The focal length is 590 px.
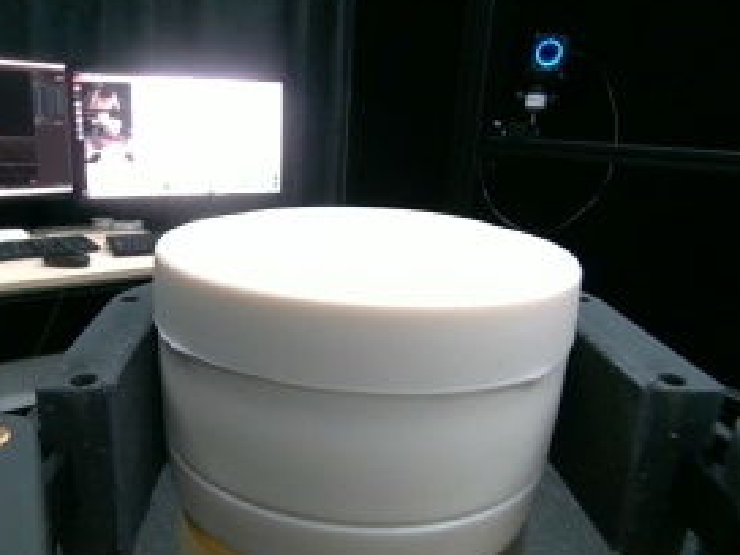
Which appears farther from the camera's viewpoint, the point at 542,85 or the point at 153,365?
the point at 542,85

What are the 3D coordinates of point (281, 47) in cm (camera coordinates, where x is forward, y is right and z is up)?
(196.7, -30.0, 76.9)

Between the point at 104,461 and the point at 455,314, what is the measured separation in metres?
0.046

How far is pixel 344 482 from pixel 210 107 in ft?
6.231

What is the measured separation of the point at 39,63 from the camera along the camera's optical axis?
59.20 inches

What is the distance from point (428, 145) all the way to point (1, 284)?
1014 mm

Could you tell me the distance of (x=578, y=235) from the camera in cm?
129.7

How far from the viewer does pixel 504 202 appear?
1420mm

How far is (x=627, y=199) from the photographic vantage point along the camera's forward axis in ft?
3.974

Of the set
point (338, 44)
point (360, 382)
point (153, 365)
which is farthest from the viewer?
point (338, 44)

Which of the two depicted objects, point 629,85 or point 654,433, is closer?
point 654,433

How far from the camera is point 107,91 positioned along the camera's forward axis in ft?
5.309

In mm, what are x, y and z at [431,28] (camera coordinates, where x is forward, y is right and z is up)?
(1383, 134, 567)

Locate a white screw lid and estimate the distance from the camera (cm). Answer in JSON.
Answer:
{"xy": [368, 295], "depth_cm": 6.4}

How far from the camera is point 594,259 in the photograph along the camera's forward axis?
1276 mm

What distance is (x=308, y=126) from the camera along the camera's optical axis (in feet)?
6.793

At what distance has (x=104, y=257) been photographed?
1353mm
